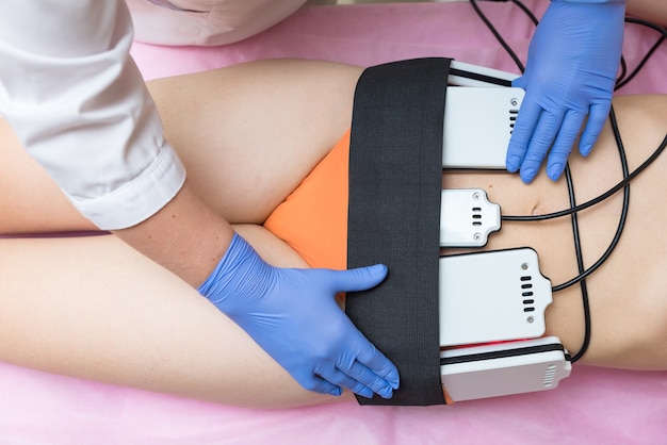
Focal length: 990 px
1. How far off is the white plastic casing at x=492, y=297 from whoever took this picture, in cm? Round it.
95 cm.
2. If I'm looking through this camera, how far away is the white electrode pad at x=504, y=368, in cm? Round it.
94 cm.
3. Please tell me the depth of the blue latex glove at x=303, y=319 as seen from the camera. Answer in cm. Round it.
95 cm.
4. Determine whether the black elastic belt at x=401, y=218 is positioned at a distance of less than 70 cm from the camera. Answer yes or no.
No.
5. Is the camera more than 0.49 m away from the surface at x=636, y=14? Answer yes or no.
Yes.
